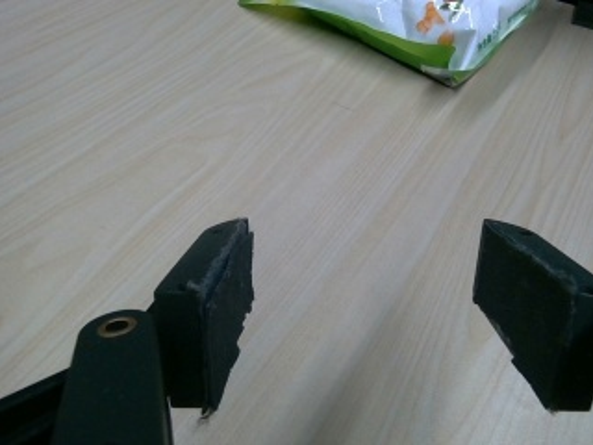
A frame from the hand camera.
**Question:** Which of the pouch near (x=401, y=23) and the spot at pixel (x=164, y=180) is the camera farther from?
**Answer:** The pouch near (x=401, y=23)

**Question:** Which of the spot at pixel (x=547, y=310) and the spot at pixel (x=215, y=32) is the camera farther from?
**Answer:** The spot at pixel (x=215, y=32)

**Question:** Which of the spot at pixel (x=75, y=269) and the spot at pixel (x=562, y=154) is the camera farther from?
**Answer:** The spot at pixel (x=562, y=154)

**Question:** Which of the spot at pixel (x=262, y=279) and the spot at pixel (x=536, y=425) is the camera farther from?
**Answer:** The spot at pixel (x=262, y=279)

